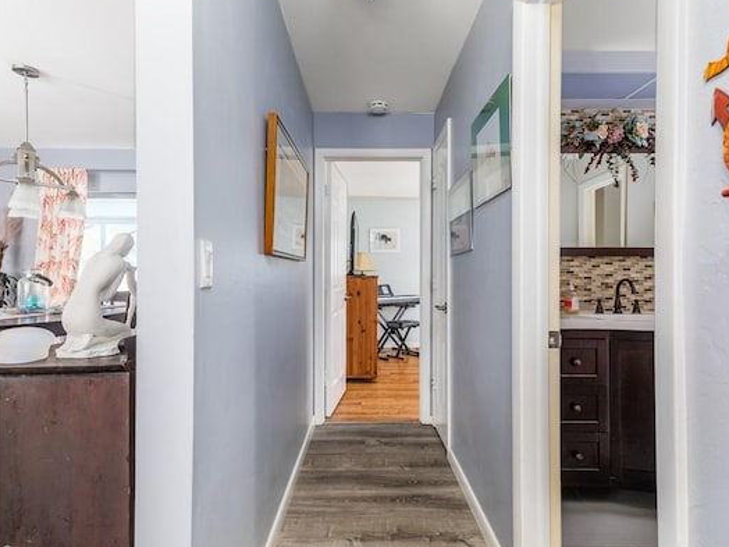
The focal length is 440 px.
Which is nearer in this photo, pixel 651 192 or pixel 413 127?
pixel 651 192

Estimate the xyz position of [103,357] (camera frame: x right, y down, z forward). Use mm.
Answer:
(-609, 195, 1032)

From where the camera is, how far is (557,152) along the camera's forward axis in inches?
57.4

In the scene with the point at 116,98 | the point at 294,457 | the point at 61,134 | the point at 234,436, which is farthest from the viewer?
the point at 61,134

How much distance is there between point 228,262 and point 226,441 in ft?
1.64

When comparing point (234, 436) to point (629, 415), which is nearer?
point (234, 436)

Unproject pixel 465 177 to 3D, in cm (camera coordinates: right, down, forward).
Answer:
(53, -50, 232)

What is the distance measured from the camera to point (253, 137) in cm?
156

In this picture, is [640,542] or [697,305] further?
[640,542]

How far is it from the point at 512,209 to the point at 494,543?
133 cm

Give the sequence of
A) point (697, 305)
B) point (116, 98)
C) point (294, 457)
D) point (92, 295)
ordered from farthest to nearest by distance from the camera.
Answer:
point (116, 98)
point (294, 457)
point (92, 295)
point (697, 305)

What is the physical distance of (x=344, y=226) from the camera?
4.13m

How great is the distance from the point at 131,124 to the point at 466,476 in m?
3.82

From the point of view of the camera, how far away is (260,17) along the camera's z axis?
5.53 ft

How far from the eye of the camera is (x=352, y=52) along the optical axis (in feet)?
8.14

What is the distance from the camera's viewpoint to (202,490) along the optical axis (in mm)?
1035

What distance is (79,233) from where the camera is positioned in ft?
14.9

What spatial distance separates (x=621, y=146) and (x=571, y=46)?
61 centimetres

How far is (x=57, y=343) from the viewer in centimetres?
130

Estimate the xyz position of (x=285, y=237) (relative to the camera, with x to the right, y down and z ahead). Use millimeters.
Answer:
(-361, -166, 2037)

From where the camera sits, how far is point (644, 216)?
253 centimetres

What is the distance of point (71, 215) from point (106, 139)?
1279mm

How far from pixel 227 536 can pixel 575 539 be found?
150 centimetres
